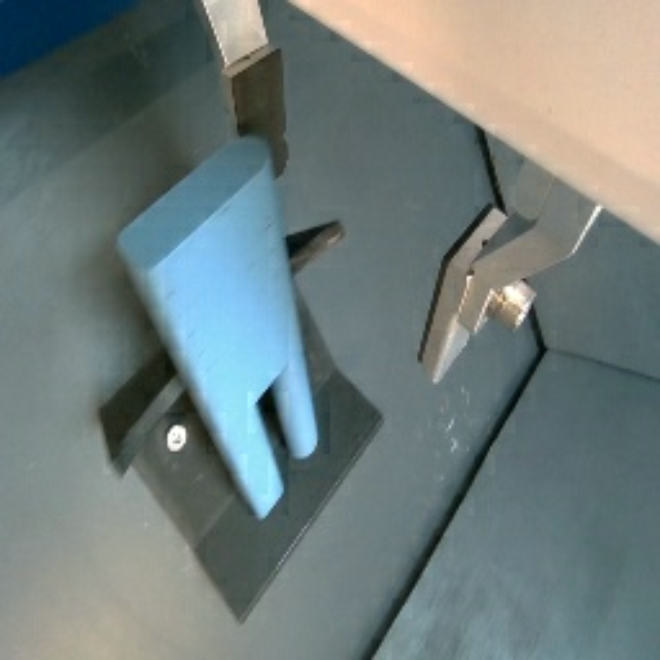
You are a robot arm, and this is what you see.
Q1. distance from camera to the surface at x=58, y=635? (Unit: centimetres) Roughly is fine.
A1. The camera is 19 centimeters from the surface at x=58, y=635.

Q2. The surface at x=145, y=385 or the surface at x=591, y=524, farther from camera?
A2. Looks like the surface at x=591, y=524.

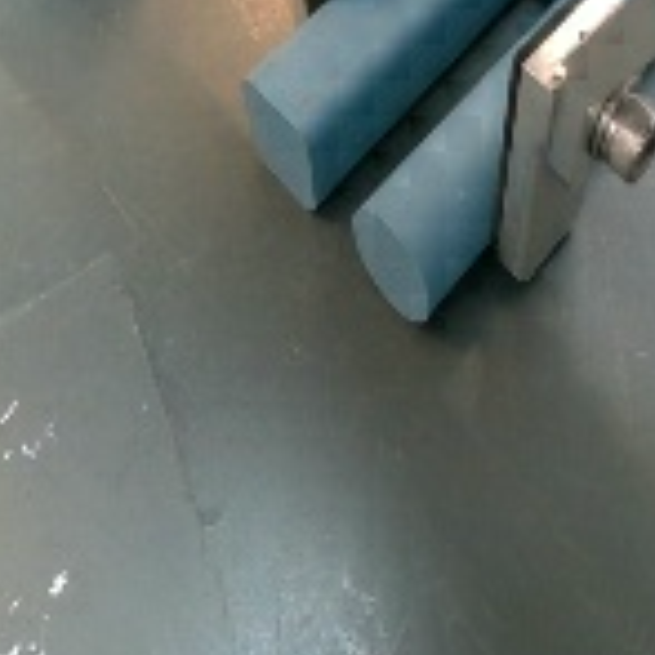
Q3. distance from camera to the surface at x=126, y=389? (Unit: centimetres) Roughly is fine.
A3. The camera is 13 centimeters from the surface at x=126, y=389.

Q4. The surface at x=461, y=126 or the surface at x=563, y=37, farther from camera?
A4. Looks like the surface at x=461, y=126.

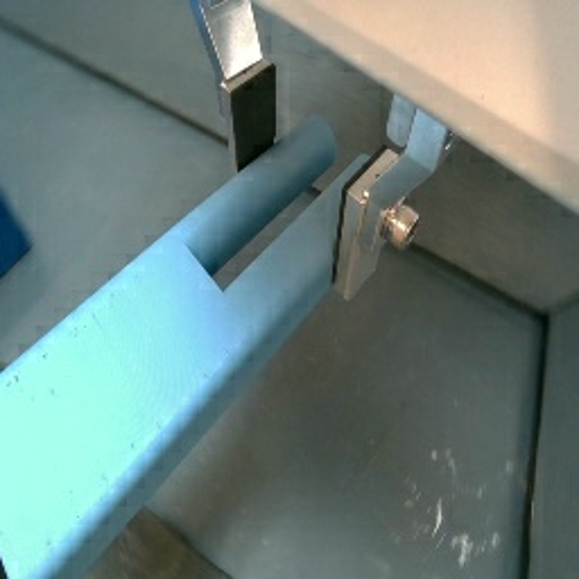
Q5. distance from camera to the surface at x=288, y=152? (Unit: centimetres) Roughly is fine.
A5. The camera is 15 centimeters from the surface at x=288, y=152.

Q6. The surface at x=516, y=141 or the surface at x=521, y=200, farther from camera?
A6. Looks like the surface at x=521, y=200.

